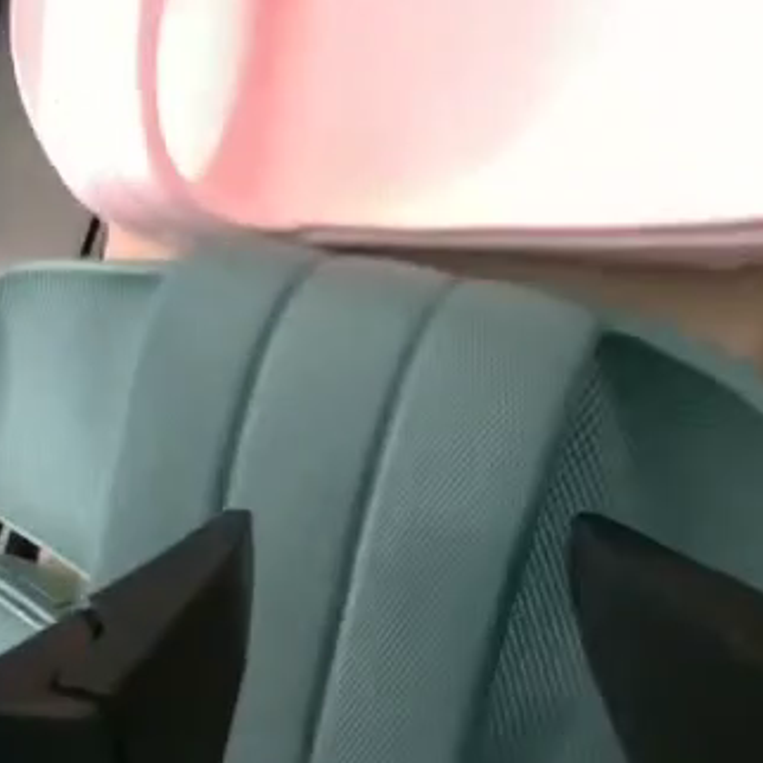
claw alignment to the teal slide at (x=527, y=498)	Right by 1.5 cm, up by 0.8 cm.
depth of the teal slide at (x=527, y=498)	10.5 cm.
